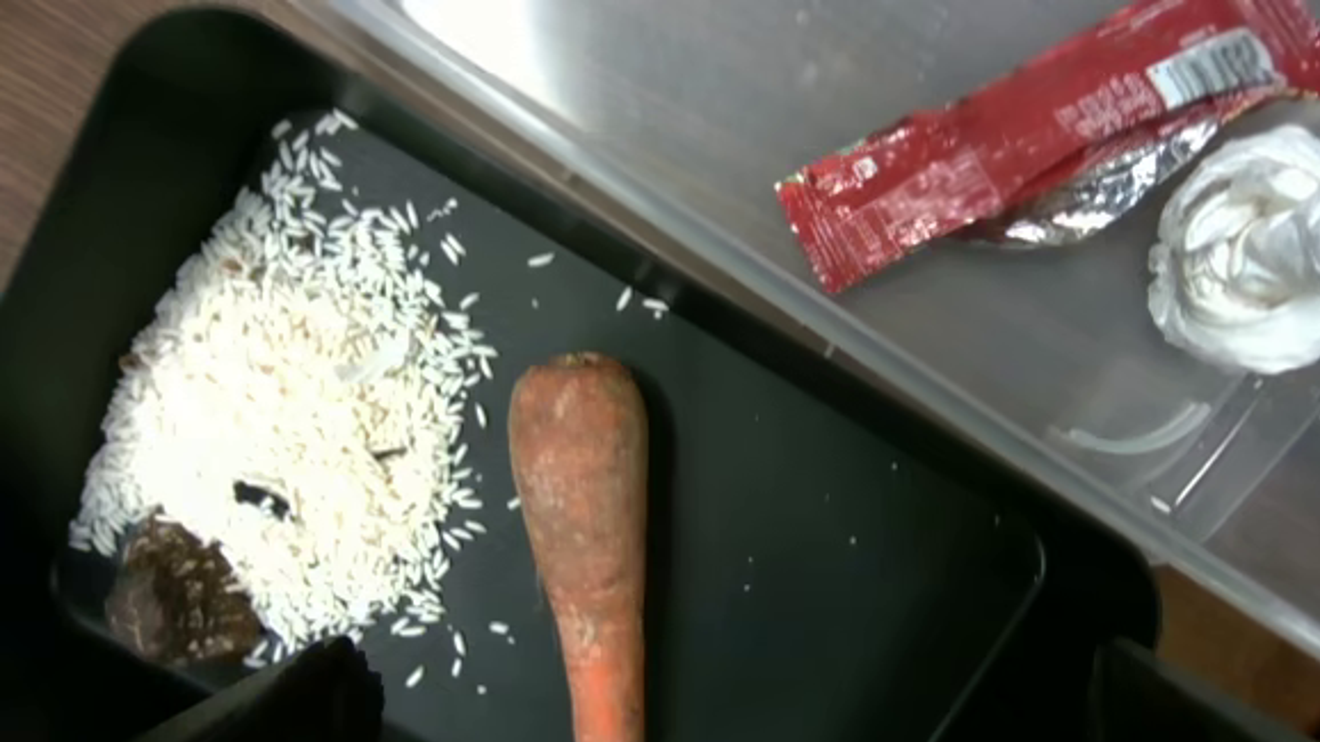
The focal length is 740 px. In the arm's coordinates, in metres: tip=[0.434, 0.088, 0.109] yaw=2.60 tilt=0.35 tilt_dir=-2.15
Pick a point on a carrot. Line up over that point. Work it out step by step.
Carrot: at (590, 560)
Going straight down, the gripper lands at: (723, 491)
Offset right in the picture ≈ -0.033 m
Offset up in the picture ≈ -0.012 m
Picture right, in the arm's axes = (cos(yaw), sin(yaw)) = (cos(2.60), sin(2.60)) = (-0.857, 0.516)
Picture up, in the arm's axes = (-sin(yaw), cos(yaw)) = (-0.516, -0.857)
Move = offset right * picture right + offset up * picture up = -0.033 * (-0.857, 0.516) + (-0.012) * (-0.516, -0.857) = (0.034, -0.007) m
Goal = tip + move = (0.434, 0.088) + (0.034, -0.007) = (0.468, 0.081) m
Length of the move = sqrt(0.034^2 + (-0.007)^2) = 0.035 m
Lined up before the move (within 0.02 m)? 0.035 >= 0.02, so no
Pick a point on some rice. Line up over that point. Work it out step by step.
Rice: at (277, 423)
Going straight down, the gripper lands at: (723, 491)
Offset right in the picture ≈ -0.122 m
Offset up in the picture ≈ 0.019 m
Picture right, in the arm's axes = (cos(yaw), sin(yaw)) = (cos(2.60), sin(2.60)) = (-0.857, 0.516)
Picture up, in the arm's axes = (-sin(yaw), cos(yaw)) = (-0.516, -0.857)
Move = offset right * picture right + offset up * picture up = -0.122 * (-0.857, 0.516) + 0.019 * (-0.516, -0.857) = (0.095, -0.079) m
Goal = tip + move = (0.434, 0.088) + (0.095, -0.079) = (0.529, 0.009) m
Length of the move = sqrt(0.095^2 + (-0.079)^2) = 0.124 m
Lined up before the move (within 0.02 m)? 0.124 >= 0.02, so no
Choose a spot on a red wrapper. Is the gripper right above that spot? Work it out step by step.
Red wrapper: at (1031, 138)
Going straight down, the gripper lands at: (723, 491)
Offset right in the picture ≈ 0.071 m
Offset up in the picture ≈ 0.092 m
Picture right, in the arm's axes = (cos(yaw), sin(yaw)) = (cos(2.60), sin(2.60)) = (-0.857, 0.516)
Picture up, in the arm's axes = (-sin(yaw), cos(yaw)) = (-0.516, -0.857)
Move = offset right * picture right + offset up * picture up = 0.071 * (-0.857, 0.516) + 0.092 * (-0.516, -0.857) = (-0.108, -0.042) m
Goal = tip + move = (0.434, 0.088) + (-0.108, -0.042) = (0.326, 0.046) m
Length of the move = sqrt((-0.108)^2 + (-0.042)^2) = 0.116 m
Lined up (within 0.02 m)? 0.116 >= 0.02, so no
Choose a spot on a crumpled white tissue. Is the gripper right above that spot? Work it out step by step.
Crumpled white tissue: at (1275, 240)
Going straight down, the gripper lands at: (723, 491)
Offset right in the picture ≈ 0.119 m
Offset up in the picture ≈ 0.067 m
Picture right, in the arm's axes = (cos(yaw), sin(yaw)) = (cos(2.60), sin(2.60)) = (-0.857, 0.516)
Picture up, in the arm's axes = (-sin(yaw), cos(yaw)) = (-0.516, -0.857)
Move = offset right * picture right + offset up * picture up = 0.119 * (-0.857, 0.516) + 0.067 * (-0.516, -0.857) = (-0.137, 0.004) m
Goal = tip + move = (0.434, 0.088) + (-0.137, 0.004) = (0.297, 0.092) m
Length of the move = sqrt((-0.137)^2 + 0.004^2) = 0.137 m
Lined up (within 0.02 m)? 0.137 >= 0.02, so no
